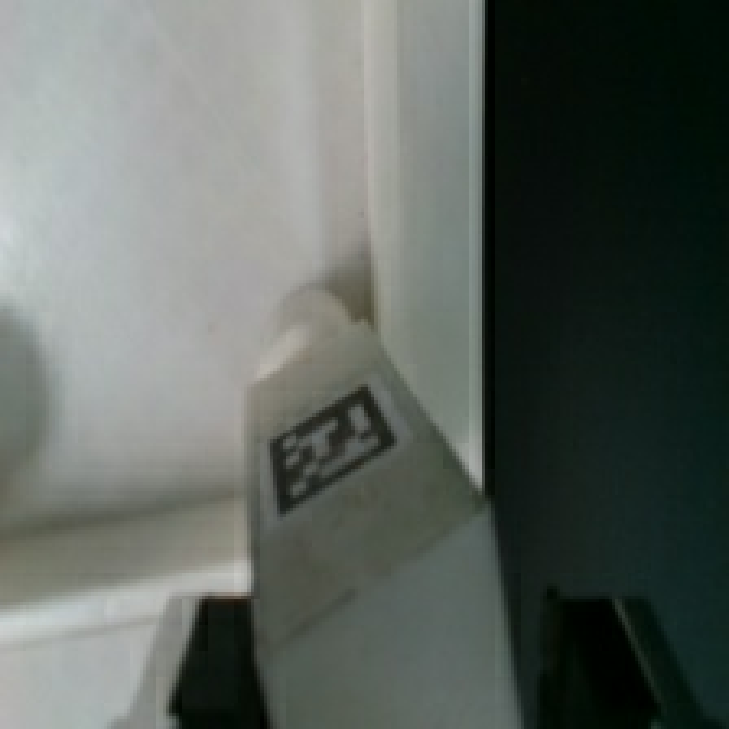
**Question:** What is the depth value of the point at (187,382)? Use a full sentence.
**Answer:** The point at (187,382) is at a depth of 15.6 cm.

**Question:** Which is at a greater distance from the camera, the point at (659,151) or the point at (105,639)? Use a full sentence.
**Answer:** Comparing the point at (659,151) with the point at (105,639), the object at greater depth is the point at (659,151).

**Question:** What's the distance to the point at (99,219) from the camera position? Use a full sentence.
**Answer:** The point at (99,219) has a depth from the camera of 14.6 cm.

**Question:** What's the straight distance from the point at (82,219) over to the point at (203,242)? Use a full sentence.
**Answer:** From the point at (82,219) to the point at (203,242) it is 3.3 cm.

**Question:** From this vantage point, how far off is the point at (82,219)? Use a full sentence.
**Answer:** The photo places the point at (82,219) at a depth of 14.6 cm.

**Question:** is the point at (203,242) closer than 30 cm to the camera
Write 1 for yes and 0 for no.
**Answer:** 1

